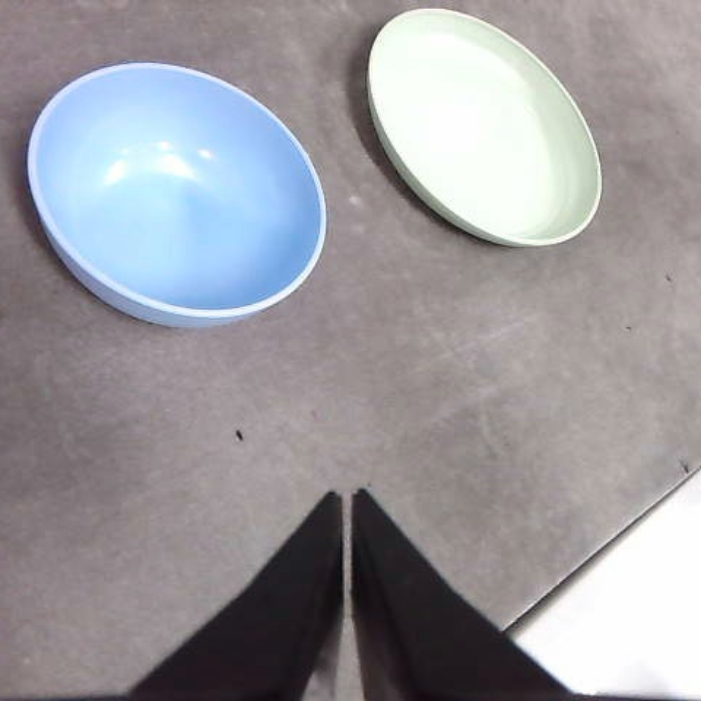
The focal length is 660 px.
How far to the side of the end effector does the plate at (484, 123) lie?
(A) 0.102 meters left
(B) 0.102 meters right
(B)
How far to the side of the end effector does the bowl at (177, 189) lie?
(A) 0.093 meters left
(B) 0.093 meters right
(A)
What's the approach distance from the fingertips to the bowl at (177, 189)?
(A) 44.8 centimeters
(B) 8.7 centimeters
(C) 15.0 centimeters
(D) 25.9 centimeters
(D)
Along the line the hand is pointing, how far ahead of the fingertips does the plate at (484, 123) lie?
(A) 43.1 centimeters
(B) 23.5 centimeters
(A)
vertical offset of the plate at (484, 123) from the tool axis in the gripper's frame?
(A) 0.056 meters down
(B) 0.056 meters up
(B)
